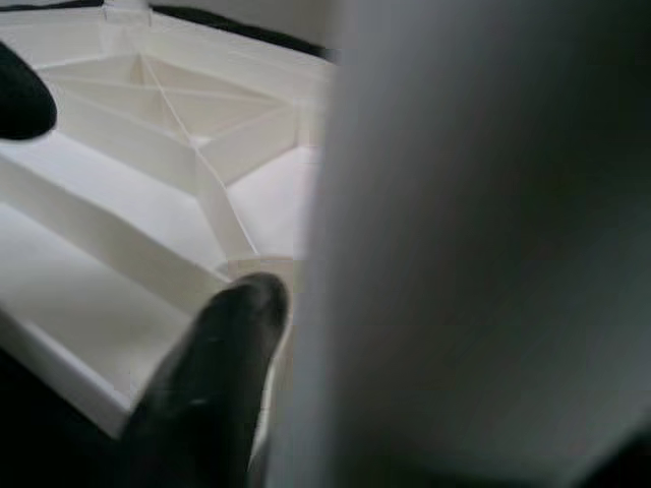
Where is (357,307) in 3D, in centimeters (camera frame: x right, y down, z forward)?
(0.6, 1.3, 7.8)

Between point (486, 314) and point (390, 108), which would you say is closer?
point (486, 314)

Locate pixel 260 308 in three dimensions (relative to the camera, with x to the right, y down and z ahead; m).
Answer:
(-0.011, 0.012, 0.071)

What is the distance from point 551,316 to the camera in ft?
0.202

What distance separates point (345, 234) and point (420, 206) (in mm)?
25

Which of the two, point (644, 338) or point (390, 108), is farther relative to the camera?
point (390, 108)

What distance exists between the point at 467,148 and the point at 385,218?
0.064 ft

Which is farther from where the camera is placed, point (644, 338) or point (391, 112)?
point (391, 112)

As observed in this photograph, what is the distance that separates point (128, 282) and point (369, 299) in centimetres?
11.5

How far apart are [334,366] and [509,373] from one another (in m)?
0.032

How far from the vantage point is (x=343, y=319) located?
8.2 cm

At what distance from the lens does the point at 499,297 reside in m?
0.062

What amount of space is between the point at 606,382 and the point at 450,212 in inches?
1.40

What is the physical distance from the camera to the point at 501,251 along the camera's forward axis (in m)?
0.061

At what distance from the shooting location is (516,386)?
0.216 ft

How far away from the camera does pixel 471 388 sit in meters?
0.067

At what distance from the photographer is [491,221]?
6.0 centimetres

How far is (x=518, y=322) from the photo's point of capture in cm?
6.3

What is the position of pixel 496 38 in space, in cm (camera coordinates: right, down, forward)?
(2.5, -2.9, 6.0)

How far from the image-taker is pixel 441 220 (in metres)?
0.064
